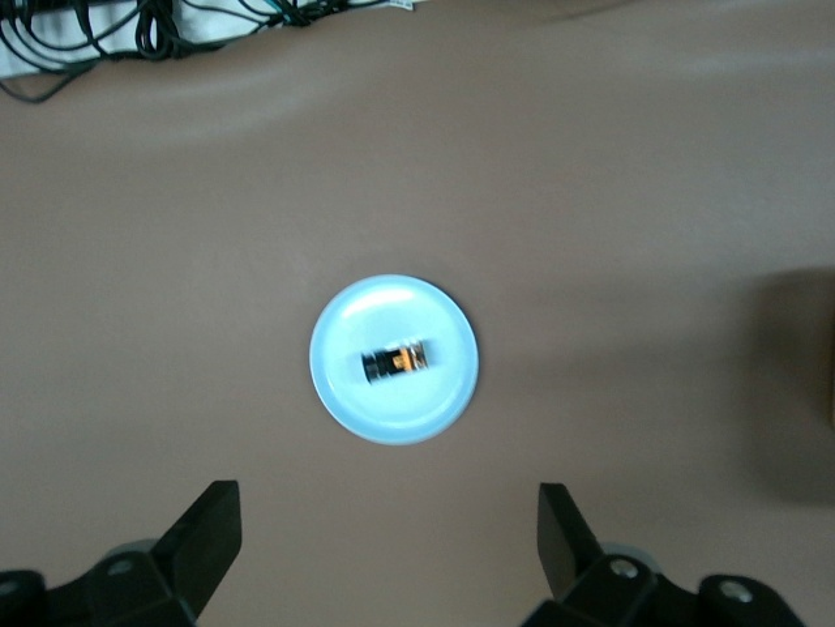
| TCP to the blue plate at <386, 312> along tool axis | 0.402m |
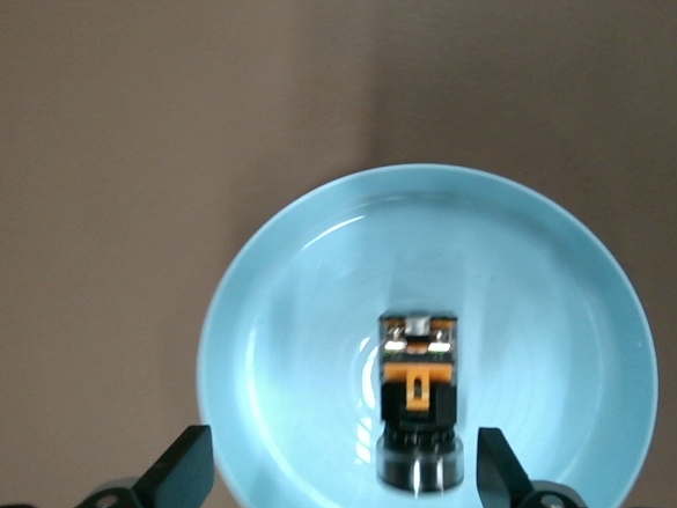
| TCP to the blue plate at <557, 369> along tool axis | 0.024m |
